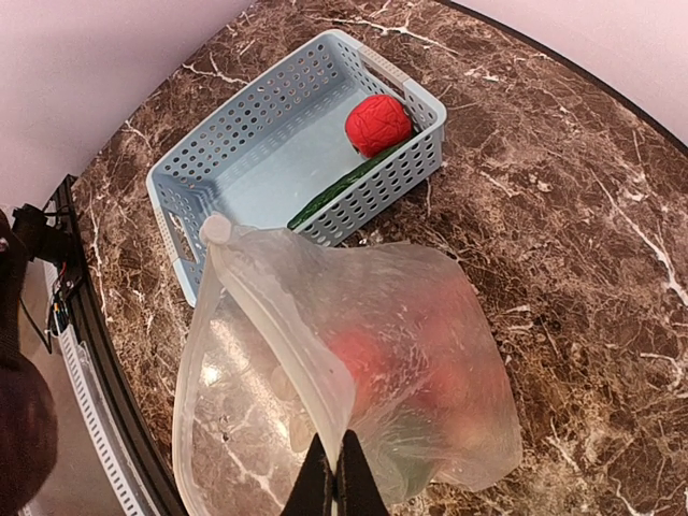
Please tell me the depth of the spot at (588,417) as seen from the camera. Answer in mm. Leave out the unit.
253
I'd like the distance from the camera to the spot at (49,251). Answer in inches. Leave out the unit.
20.1
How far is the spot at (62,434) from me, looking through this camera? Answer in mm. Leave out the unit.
446
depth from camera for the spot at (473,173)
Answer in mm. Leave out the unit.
359
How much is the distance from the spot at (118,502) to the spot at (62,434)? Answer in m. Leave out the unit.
0.170
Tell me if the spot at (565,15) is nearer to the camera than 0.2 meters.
No
